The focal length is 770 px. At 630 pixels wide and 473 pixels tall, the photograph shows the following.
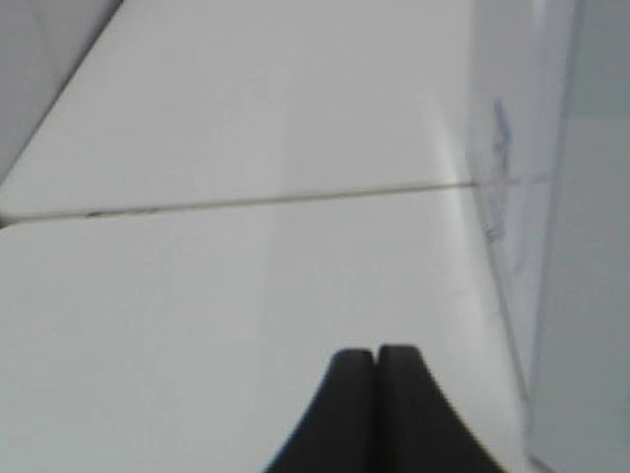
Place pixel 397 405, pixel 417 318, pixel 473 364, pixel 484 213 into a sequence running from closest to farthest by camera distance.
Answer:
pixel 397 405, pixel 473 364, pixel 417 318, pixel 484 213

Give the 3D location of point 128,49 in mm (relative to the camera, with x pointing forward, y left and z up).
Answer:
(827, 196, 198)

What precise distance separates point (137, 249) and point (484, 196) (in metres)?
0.242

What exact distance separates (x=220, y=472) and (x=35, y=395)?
0.126 meters

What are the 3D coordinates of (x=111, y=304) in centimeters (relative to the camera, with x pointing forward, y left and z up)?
(50.2, 12.8, -4.3)

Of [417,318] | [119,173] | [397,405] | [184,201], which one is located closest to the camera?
[397,405]

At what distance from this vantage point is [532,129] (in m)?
0.293

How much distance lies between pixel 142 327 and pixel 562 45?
32.5 cm

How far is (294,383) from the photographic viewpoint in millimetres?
427

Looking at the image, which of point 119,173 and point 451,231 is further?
point 119,173

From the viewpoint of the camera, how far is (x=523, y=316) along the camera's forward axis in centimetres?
34.7

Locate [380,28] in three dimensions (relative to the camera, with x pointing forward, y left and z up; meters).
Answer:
(0.802, -0.069, 0.219)

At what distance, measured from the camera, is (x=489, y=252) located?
493mm

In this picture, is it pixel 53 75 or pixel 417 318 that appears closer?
pixel 417 318

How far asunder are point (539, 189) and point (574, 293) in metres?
0.042

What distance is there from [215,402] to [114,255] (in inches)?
6.46

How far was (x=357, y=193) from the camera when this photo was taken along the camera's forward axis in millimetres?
569

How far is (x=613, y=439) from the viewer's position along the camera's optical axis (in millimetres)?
303

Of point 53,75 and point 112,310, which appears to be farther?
point 53,75

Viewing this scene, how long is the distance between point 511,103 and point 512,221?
5.8 centimetres

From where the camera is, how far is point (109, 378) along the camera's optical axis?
44.9cm

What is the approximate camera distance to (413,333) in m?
0.445

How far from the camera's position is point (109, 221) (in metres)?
0.579
